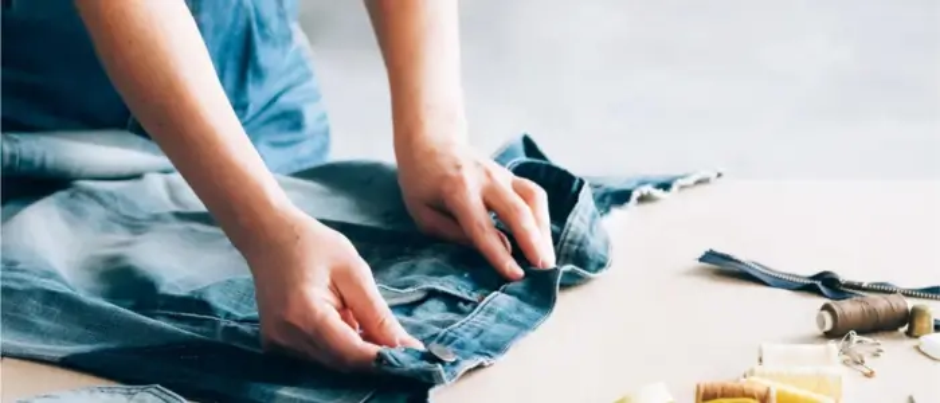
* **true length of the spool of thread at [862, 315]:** 0.06 metres.
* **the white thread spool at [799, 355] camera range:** 1.28 metres.
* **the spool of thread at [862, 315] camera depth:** 1.33 metres.
